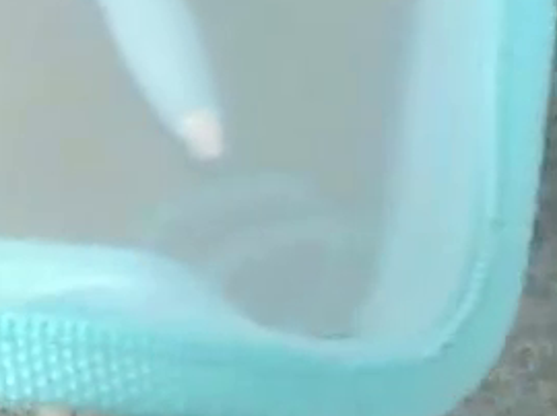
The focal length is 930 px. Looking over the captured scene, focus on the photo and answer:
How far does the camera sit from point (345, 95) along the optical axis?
9.12 inches

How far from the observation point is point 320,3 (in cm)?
22.4

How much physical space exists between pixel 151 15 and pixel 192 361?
13.4 cm

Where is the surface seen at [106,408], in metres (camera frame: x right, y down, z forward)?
(-0.020, 0.024, 0.108)

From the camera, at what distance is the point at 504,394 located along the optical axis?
216 mm

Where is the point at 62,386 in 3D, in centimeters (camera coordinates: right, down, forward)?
(-2.6, 2.2, 11.1)

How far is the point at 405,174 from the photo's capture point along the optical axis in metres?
0.198

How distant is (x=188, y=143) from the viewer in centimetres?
23.1

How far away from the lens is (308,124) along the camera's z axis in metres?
0.233

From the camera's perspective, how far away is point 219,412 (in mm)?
109

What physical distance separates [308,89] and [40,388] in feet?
0.444

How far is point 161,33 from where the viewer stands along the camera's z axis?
0.225m

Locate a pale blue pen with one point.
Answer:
[128, 13]
